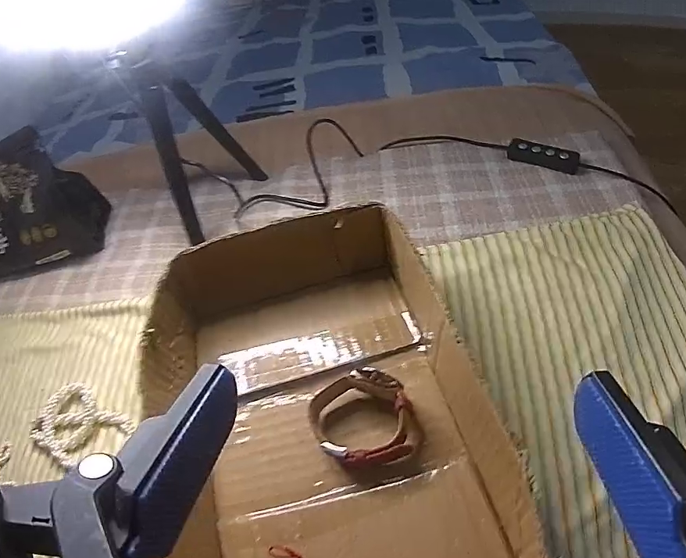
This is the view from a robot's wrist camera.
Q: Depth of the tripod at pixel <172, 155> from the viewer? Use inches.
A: 15.5 in from the camera.
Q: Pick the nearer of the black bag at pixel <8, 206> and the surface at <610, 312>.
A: The surface at <610, 312>, by the look of it.
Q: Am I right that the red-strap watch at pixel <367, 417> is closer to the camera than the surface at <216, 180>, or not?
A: Yep.
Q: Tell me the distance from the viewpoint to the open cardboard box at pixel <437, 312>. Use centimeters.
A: It's 27.1 cm away.
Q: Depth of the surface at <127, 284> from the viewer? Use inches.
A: Estimated at 16.3 in.
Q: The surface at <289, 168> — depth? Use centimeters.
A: About 48.5 cm.
